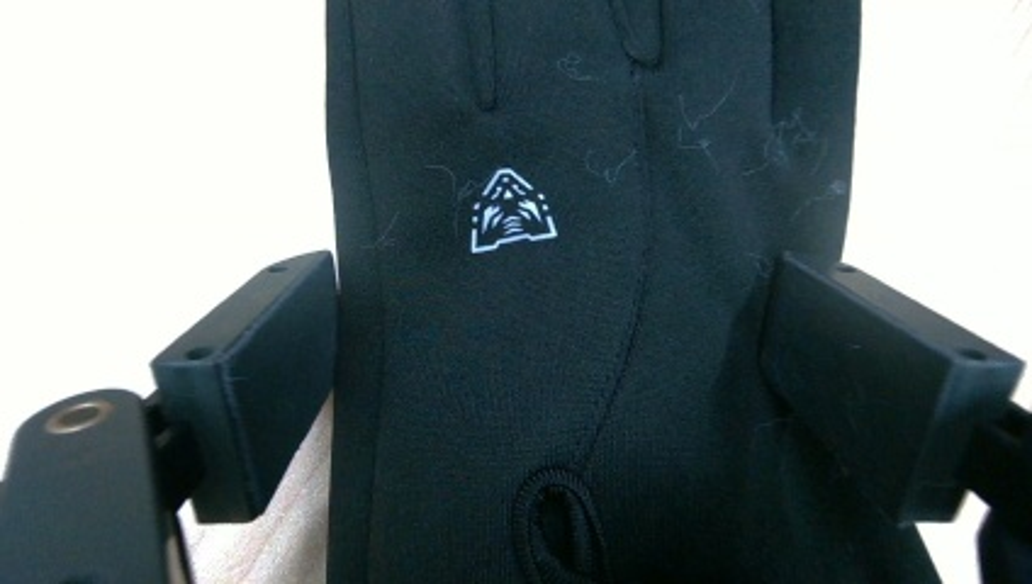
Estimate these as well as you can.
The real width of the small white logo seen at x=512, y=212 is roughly 1.4cm.
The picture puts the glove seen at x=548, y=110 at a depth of 10.6cm.
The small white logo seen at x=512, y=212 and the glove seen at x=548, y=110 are 2.3cm apart.
